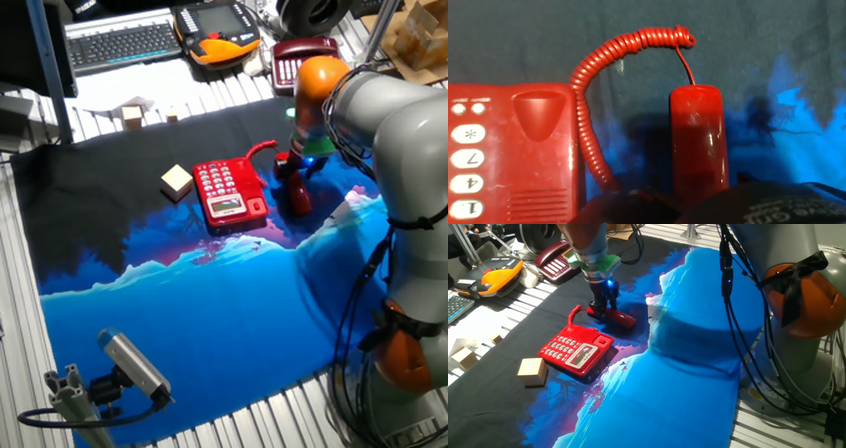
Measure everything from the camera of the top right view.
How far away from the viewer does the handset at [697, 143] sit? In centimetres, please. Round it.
I'd estimate 24 cm.
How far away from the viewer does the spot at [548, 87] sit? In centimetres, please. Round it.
I'd estimate 23 cm.
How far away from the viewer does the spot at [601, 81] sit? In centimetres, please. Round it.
I'd estimate 26 cm.
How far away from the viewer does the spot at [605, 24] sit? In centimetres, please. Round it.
I'd estimate 25 cm.
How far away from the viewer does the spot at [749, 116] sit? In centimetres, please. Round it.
I'd estimate 27 cm.
